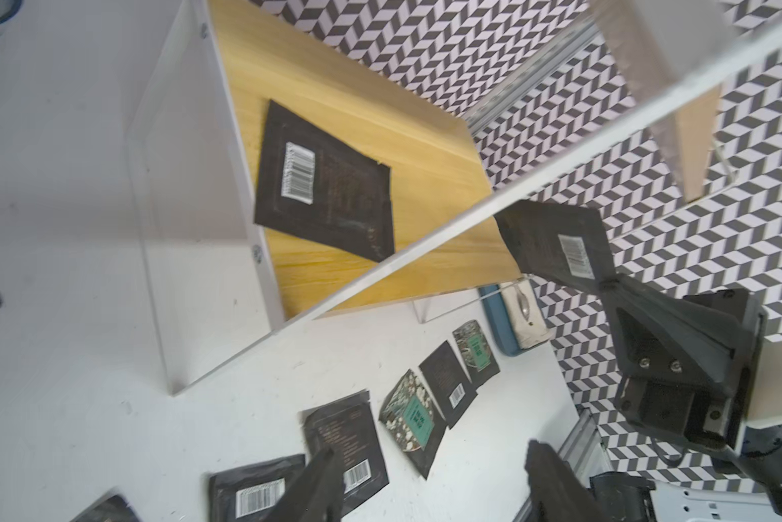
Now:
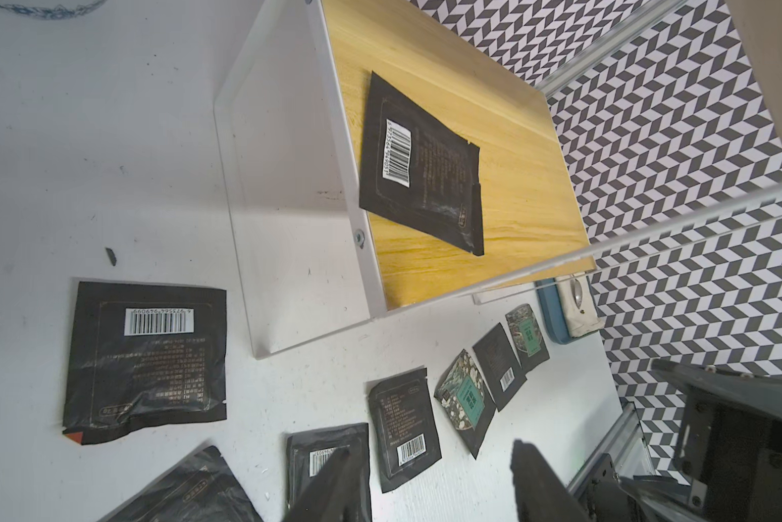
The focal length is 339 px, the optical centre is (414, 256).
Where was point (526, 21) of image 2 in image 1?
[454, 59]
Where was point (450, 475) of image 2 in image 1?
[399, 500]
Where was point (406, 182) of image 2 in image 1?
[309, 200]
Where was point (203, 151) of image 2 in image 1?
[114, 185]
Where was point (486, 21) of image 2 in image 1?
[417, 60]
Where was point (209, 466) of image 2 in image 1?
[113, 518]
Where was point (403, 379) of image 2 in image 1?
[343, 404]
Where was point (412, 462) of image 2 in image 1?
[355, 490]
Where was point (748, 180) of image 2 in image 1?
[661, 190]
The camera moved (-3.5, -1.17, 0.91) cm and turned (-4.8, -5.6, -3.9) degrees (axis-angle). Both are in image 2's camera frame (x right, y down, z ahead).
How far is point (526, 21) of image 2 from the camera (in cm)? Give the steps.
Same point in image 1: (454, 59)
Lens distortion: small, but non-square pixels can throw off triangulation
Estimated depth ≈ 62.7 cm
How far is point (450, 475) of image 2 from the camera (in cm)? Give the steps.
Same point in image 1: (399, 500)
Lens distortion: small, but non-square pixels can throw off triangulation
Estimated depth ≈ 36.8 cm
